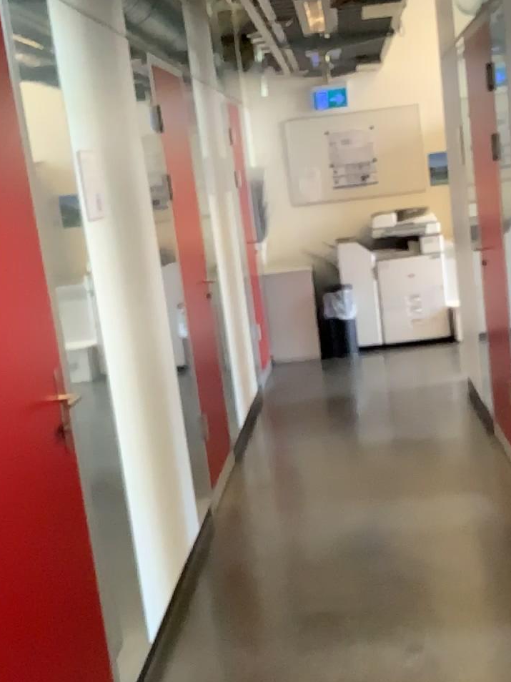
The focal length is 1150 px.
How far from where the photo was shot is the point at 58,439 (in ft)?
9.97

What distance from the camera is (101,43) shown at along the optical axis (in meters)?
4.11

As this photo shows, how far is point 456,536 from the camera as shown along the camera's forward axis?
15.6 ft

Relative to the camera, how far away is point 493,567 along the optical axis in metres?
4.33

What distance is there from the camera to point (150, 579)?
4083 mm

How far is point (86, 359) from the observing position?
3.67 metres

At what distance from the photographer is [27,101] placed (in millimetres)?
3245
